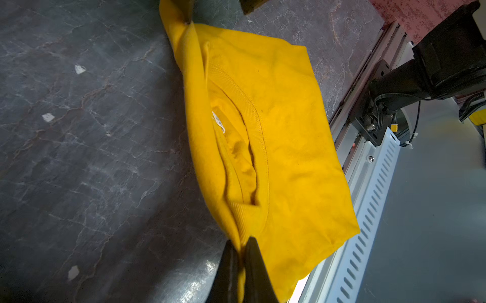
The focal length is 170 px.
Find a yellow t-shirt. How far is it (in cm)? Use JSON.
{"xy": [272, 181], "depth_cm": 17.9}
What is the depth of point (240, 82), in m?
0.19
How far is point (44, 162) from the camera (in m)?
0.13
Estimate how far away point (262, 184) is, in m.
0.17
